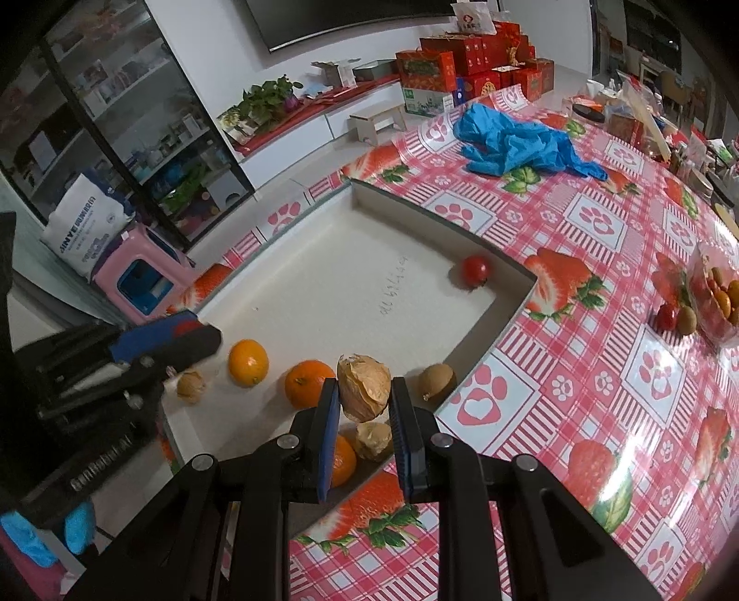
* **distance from camera to the point at (517, 364) (meters):** 0.182
* **more distant of the point at (319, 100) / the point at (414, 226):** point at (319, 100)
* **farther object (the point at (284, 198) | the point at (462, 325)):** point at (284, 198)
* **depth to the point at (444, 321) (meters):** 0.209
* **distance between the point at (517, 364) and the point at (444, 321) (meters):** 0.065
* **the point at (437, 261) observed depth (meters):** 0.237
* **real distance the point at (414, 226) to the point at (462, 325) (meters):** 0.104
